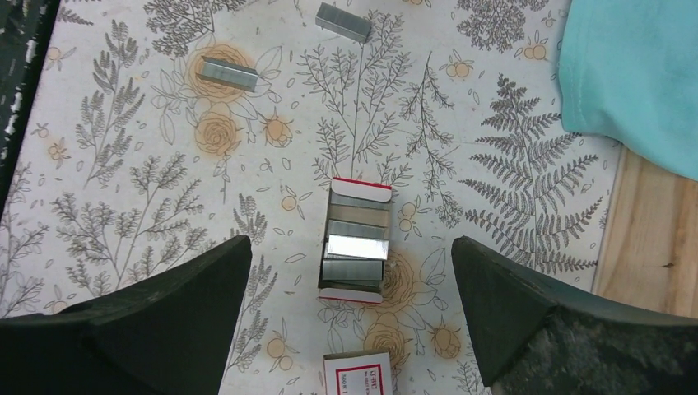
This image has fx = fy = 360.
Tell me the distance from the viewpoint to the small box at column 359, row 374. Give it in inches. 8.1 inches
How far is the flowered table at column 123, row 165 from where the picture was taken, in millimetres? 221 millimetres
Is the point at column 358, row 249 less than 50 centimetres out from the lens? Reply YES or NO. YES
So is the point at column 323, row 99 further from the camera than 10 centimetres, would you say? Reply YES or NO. YES
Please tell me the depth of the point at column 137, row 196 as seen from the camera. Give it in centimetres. 21.9 centimetres
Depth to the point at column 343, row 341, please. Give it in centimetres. 22.0 centimetres
